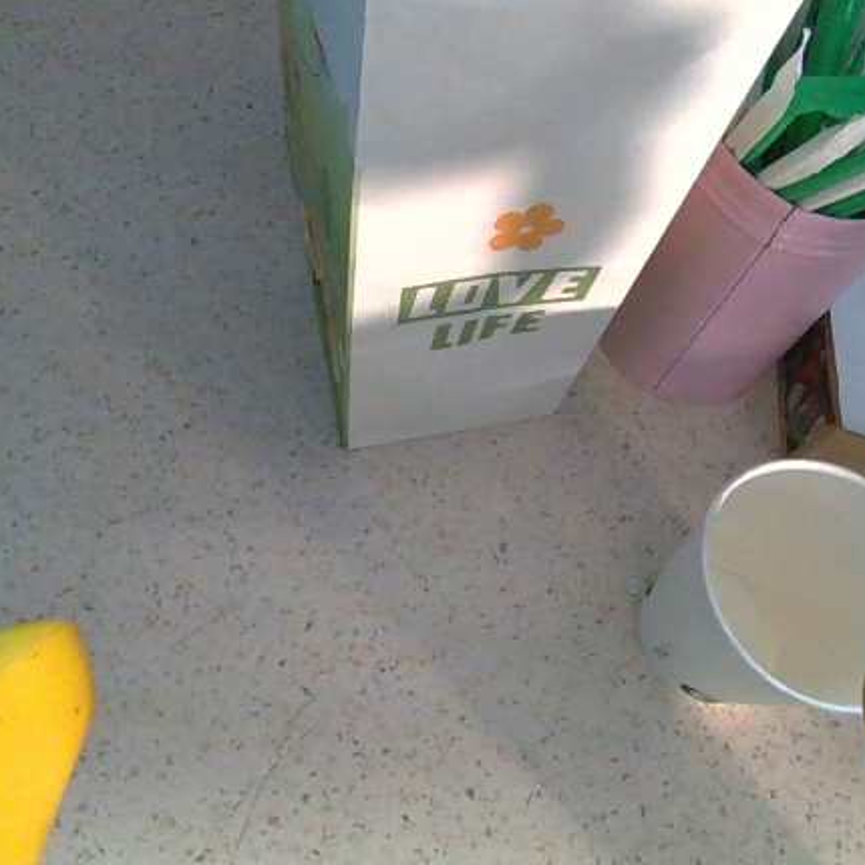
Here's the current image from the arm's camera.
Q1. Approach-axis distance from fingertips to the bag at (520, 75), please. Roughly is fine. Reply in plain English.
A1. Around 13 cm forward.

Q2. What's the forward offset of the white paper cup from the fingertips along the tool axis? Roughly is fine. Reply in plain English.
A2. I'd say 22 cm.

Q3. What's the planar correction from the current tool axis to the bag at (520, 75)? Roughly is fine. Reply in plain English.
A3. Go 1 cm right and 5 cm up.

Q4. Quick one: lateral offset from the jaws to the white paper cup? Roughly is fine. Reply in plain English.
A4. Roughly 14 cm right for the white paper cup.

